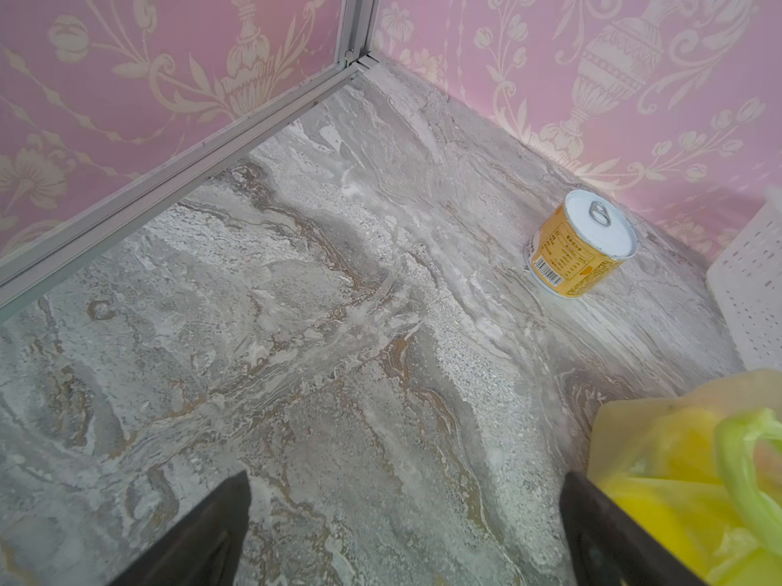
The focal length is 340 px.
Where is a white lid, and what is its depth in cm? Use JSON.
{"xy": [603, 228], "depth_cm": 30.1}
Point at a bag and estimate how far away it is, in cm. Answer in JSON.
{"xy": [660, 436], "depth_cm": 19.5}
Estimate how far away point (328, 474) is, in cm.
19.0
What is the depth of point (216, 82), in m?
0.325
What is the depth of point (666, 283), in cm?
40.3
